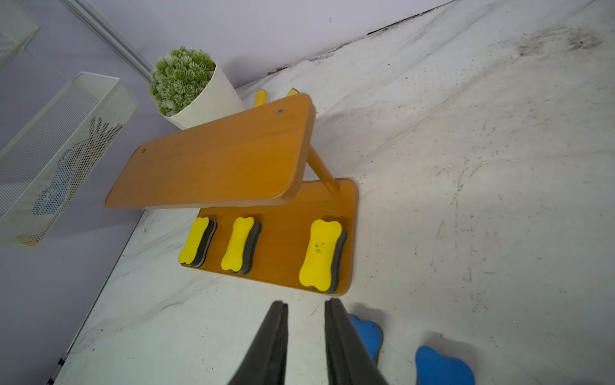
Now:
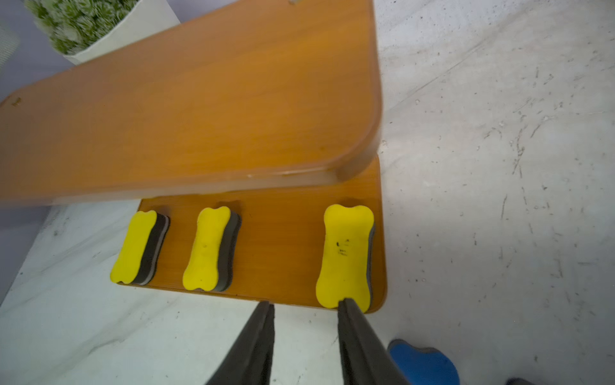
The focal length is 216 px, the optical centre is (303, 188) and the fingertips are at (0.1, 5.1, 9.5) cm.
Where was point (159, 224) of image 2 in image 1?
[210, 227]
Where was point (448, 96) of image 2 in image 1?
[415, 142]
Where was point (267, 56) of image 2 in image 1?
[261, 144]
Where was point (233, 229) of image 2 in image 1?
[256, 233]
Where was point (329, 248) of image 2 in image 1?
[310, 248]
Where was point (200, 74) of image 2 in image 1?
[232, 149]
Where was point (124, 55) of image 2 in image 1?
[199, 131]
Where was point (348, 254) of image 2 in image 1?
[321, 253]
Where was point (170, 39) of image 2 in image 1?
[221, 126]
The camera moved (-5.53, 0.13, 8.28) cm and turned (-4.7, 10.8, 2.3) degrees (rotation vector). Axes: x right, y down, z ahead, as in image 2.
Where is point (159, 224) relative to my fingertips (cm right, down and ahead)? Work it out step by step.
Same point in image 1: (210, 227)
Lens distortion: small
Corrected for the turn = (210, 227) rotated by (4.7, -10.8, -2.3) degrees = (160, 217)
Disparity in y = 217 - 224 = -7 px, too small to triangulate
Depth by eye ≈ 23.8 cm
Right of the camera ≈ -16.0 cm
Down from the camera ≈ 3.7 cm
From the fingertips = (right, down, depth) - fingertips = (-16.0, 3.7, 23.8) - (0.1, 5.1, 9.5) = (-16.1, -1.4, 14.3) cm
Would closing now pinch that exact spot? no
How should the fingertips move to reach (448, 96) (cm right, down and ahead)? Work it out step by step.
Same point in image 1: (415, 142)
Lens distortion: small
Corrected for the turn = (415, 142) rotated by (4.7, -10.8, -2.3) degrees = (367, 124)
Disparity in x = 367 - 448 = -81 px
Pixels from centre = 367 - 303 = 64 px
Depth = (focal length × move right - pixels from centre × move ahead) / disparity = (216 × (-5.53) - 64 × 8.28) / (-81) = (-1194.48 - 529.92) / (-81) = -1724.4 / (-81) = 21.3 cm
Right of the camera ≈ 14.3 cm
Down from the camera ≈ -8.4 cm
From the fingertips = (right, down, depth) - fingertips = (14.3, -8.4, 21.3) - (0.1, 5.1, 9.5) = (14.2, -13.5, 11.8) cm
Would closing now pinch that exact spot? no
